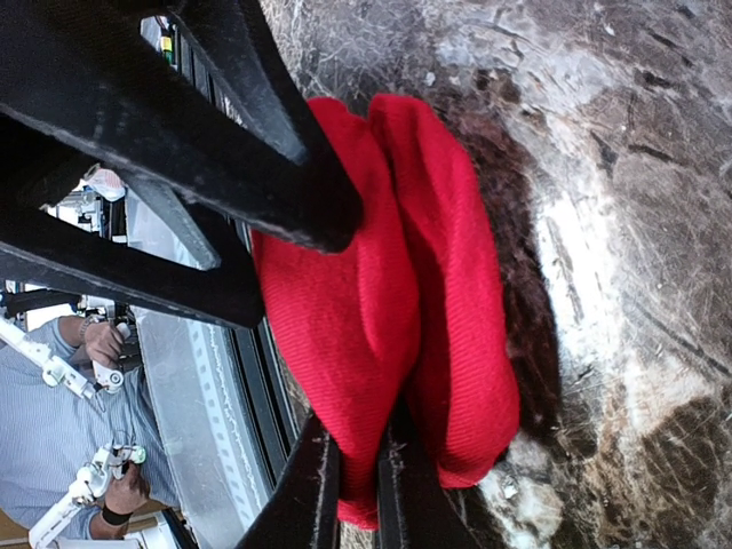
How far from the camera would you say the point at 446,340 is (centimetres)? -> Roughly 7cm from the viewpoint.
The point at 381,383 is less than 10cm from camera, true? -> Yes.
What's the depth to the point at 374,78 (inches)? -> Estimated at 4in.
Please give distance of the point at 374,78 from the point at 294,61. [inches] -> Looks like 2in.
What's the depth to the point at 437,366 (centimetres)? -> About 7cm from the camera.
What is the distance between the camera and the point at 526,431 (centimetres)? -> About 7cm.
